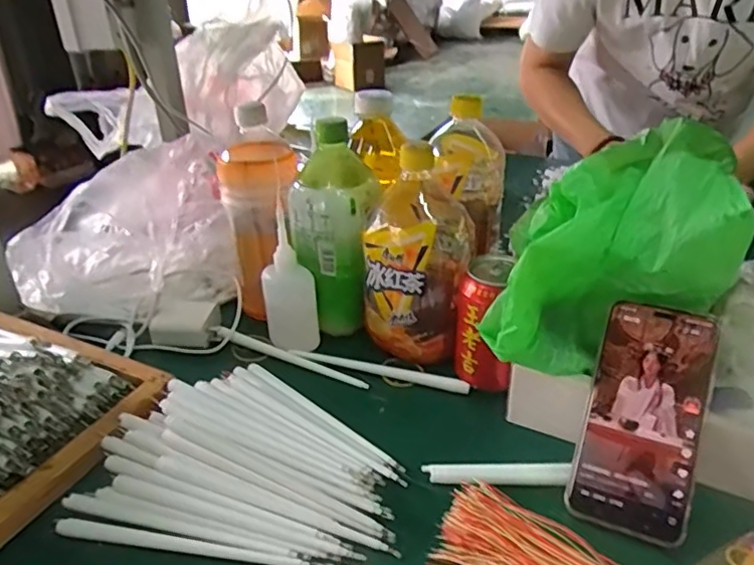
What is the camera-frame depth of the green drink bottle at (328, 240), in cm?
59.2
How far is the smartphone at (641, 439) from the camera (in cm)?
42.7
